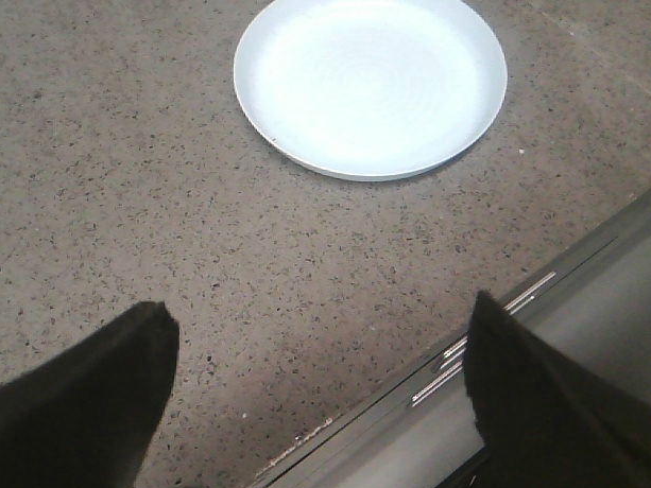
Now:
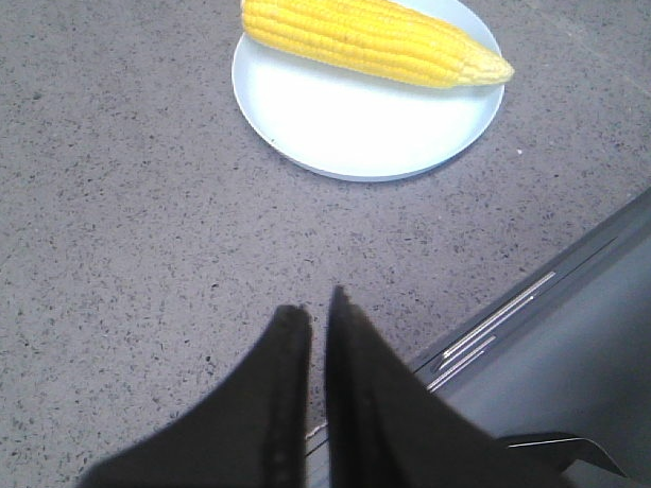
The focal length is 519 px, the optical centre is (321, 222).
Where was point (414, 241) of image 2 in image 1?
[416, 241]
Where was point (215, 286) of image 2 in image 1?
[216, 286]
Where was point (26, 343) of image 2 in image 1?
[26, 342]
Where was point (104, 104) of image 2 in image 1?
[105, 103]
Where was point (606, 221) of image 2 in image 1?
[608, 221]
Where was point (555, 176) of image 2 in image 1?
[557, 176]
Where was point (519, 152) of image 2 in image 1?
[521, 151]
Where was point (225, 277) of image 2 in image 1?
[226, 277]
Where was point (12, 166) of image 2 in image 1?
[12, 165]
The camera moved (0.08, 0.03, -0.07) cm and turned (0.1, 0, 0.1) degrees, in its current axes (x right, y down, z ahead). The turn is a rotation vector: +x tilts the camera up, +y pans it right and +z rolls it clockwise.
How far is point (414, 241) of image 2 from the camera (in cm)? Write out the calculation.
Same point in image 1: (416, 241)
Lens distortion: small
Without the rotation = (416, 241) rotated by (-0.1, 0, -0.1) degrees = (416, 242)
Shift in x = 416 − 414 = 2 px, too small to triangulate
Estimated depth ≈ 31.2 cm
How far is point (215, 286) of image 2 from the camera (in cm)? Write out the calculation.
Same point in image 1: (216, 286)
Lens distortion: small
Without the rotation = (216, 286) rotated by (-0.1, 0, -0.1) degrees = (216, 287)
Shift in x = 216 − 215 = 1 px, too small to triangulate
Estimated depth ≈ 30.0 cm
